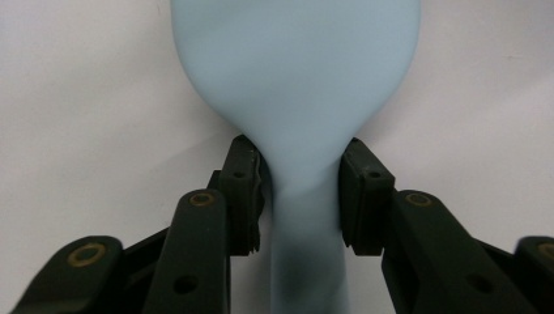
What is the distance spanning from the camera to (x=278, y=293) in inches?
3.31

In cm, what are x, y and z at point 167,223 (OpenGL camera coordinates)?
(-4.3, -2.6, -11.1)

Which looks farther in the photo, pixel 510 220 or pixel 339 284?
pixel 510 220

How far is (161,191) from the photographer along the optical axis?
11.1 centimetres

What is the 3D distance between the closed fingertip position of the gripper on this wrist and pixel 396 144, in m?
0.04

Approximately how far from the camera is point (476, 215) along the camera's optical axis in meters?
0.11

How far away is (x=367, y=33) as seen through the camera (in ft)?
0.23

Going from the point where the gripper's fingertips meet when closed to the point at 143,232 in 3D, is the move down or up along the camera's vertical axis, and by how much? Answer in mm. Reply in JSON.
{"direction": "down", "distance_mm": 22}

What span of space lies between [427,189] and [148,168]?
0.11m

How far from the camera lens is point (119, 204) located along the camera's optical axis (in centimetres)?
11.0

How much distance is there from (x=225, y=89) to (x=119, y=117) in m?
0.06

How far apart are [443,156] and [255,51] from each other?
8.9 centimetres

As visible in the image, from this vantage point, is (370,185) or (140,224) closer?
(370,185)

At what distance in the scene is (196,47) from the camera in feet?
0.23

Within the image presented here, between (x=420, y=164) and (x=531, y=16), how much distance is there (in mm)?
77

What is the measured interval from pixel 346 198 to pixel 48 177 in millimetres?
113

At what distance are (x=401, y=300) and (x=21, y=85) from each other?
0.494 feet

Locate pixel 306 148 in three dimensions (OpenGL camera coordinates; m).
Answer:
(0.008, 0.002, -0.077)

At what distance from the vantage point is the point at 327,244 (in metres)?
0.08

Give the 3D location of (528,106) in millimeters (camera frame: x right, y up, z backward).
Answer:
(103, 21, -116)

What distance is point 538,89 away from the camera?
0.12 m

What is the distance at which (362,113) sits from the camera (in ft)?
0.25

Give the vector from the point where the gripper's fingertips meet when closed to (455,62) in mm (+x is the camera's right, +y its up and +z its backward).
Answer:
(64, 46, -2)

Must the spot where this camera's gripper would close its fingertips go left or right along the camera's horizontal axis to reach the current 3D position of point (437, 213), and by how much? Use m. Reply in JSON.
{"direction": "right", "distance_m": 0.027}

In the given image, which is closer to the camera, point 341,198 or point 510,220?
point 341,198
